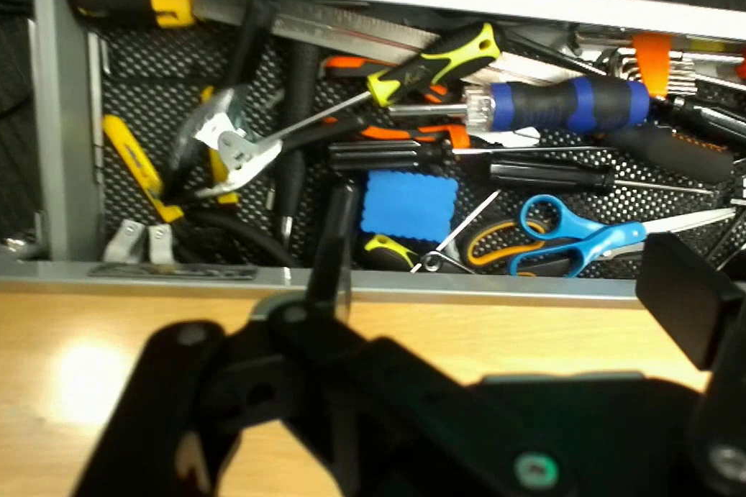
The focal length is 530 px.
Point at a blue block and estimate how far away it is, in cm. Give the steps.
Pixel: (410, 199)
Edges: (404, 237), (413, 173)
Size in pixels = √((413 − 404)² + (237 − 173)²) = 65 px
True size ≈ 5.2 cm
Depth = focal length × true size / size in pixels = 530 × 5.2 / 65 = 42.4 cm
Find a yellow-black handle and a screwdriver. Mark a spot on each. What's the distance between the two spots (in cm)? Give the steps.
Yellow-black handle: pixel (465, 49), depth ≈ 38.4 cm
Screwdriver: pixel (496, 100), depth ≈ 39.4 cm
Gap in the image plane ≈ 4.2 cm
Depth gap = 39.4 − 38.4 = 1.0 cm
Straight-line distance = √(gap in the image plane² + depth gap²) = √(4.2² + 1.0²) = 4.3 cm
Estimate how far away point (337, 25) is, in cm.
38.7
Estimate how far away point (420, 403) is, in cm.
7.8
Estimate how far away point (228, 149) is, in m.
0.388
